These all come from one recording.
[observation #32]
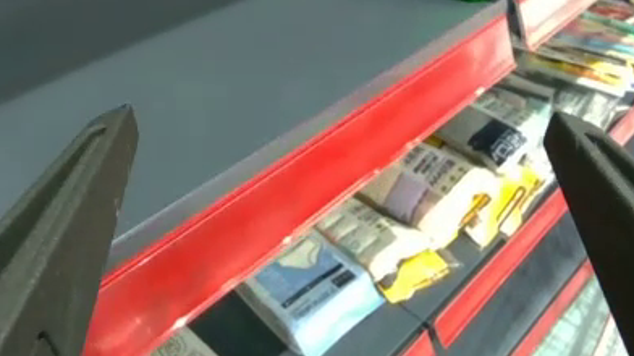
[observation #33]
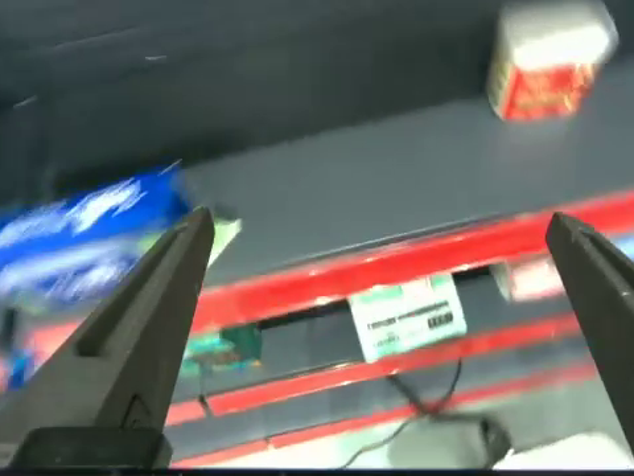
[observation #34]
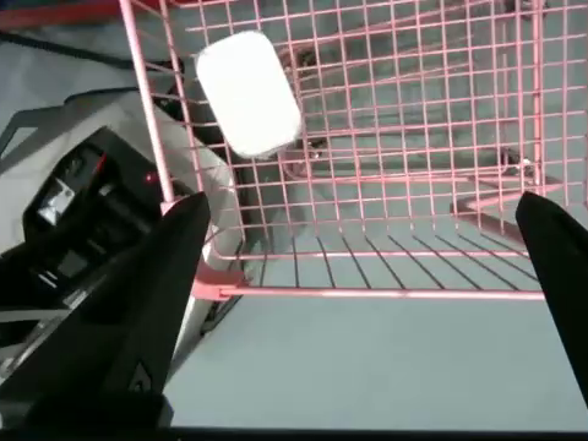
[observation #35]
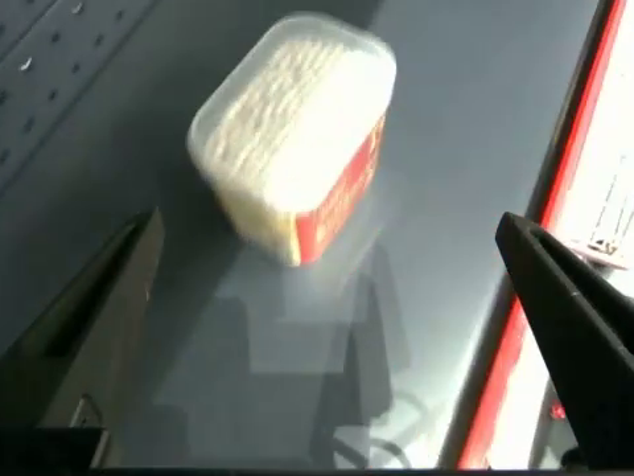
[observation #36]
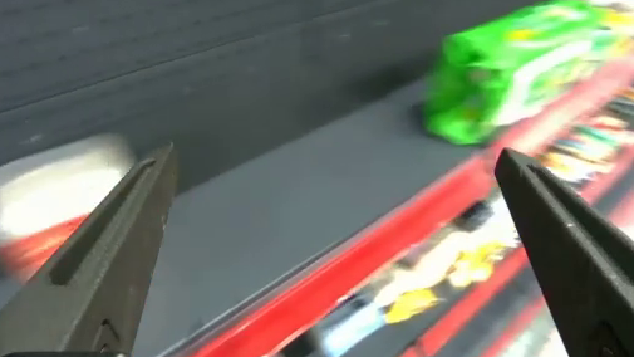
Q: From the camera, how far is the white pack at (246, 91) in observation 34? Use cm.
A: 31.8 centimeters.
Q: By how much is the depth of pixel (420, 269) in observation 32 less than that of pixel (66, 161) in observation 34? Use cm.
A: 21.7 centimeters.
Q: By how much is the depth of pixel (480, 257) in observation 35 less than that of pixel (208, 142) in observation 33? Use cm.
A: 24.4 centimeters.
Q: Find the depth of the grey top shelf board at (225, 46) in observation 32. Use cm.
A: 33.2 centimeters.
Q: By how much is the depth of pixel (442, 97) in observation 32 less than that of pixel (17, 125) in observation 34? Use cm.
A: 57.3 centimeters.
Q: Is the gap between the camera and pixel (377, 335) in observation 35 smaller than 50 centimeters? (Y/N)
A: Y.
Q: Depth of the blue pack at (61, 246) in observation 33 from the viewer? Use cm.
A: 32.1 centimeters.
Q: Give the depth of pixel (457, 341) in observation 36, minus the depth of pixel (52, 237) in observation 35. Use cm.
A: 82.8 centimeters.
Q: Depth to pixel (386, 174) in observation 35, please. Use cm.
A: 24.7 centimeters.
